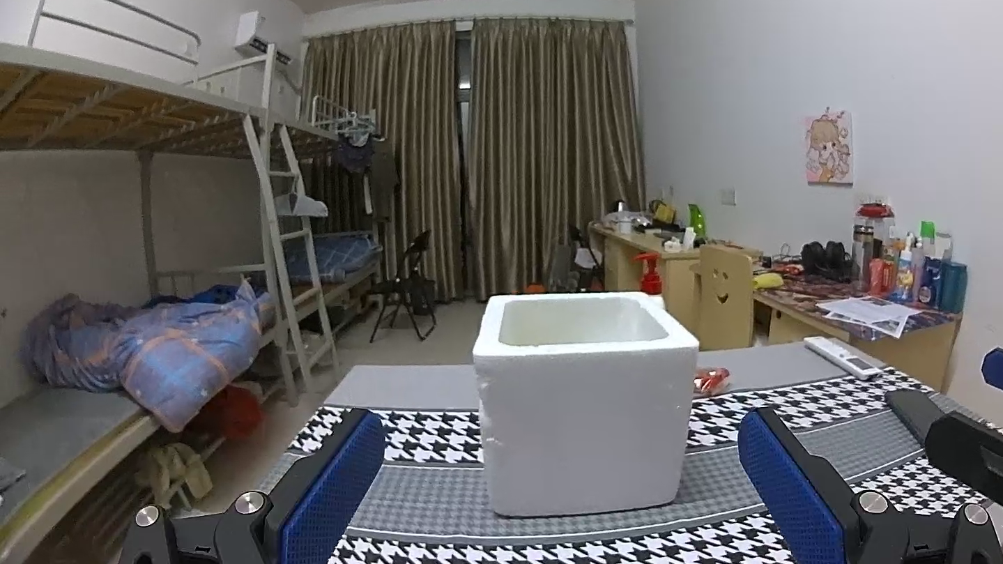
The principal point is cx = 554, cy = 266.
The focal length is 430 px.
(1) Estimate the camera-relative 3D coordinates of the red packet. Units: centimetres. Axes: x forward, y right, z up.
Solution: [56.8, 21.1, -13.1]
